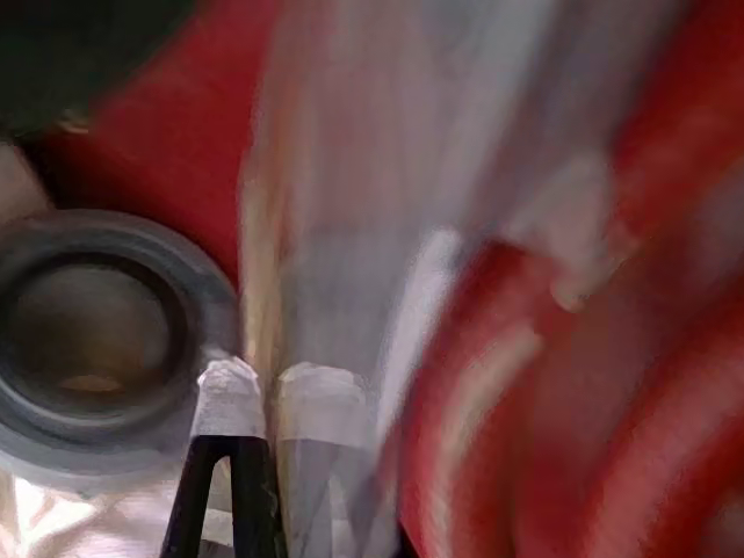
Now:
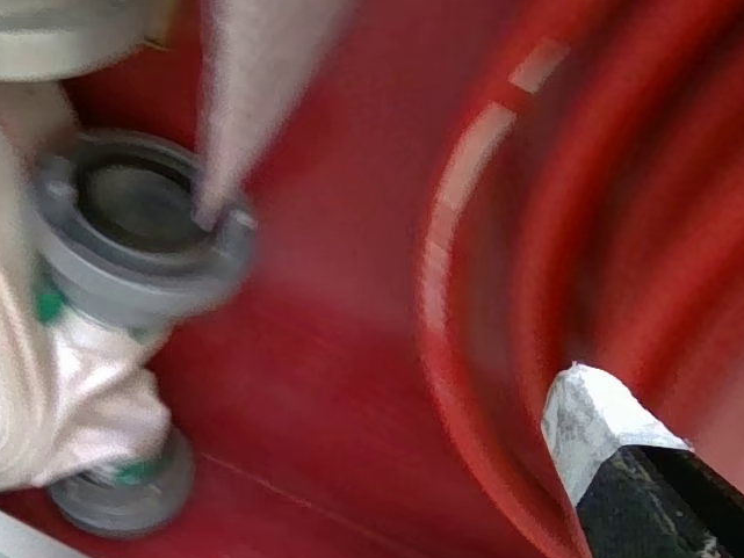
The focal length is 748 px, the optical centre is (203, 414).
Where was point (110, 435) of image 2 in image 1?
[127, 544]
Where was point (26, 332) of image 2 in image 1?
out of view
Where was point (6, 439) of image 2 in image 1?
out of view
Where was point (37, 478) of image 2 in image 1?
out of view
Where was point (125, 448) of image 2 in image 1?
out of view
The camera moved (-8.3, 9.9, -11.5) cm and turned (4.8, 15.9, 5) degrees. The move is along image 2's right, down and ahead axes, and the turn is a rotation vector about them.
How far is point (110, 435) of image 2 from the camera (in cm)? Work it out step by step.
Match in image 1: (127, 544)
Lens distortion: small
Corrected for the turn = (127, 544) rotated by (-4.8, -15.9, -5) degrees = (-82, 638)
Parallax in y = 638 - 435 = 203 px
Pixels from centre = 638 - 414 = 224 px
Depth = (focal length * move down - pixels from centre * move ahead) / parallax = (748 * 9.9 - 224 * (-11.5)) / 203 = (7405.2 - (-2576)) / 203 = 9981.2 / 203 = 49.2 cm
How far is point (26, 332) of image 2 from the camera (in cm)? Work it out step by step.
Match in image 1: out of view, so can't triangulate
Estimated depth ~ 37.2 cm
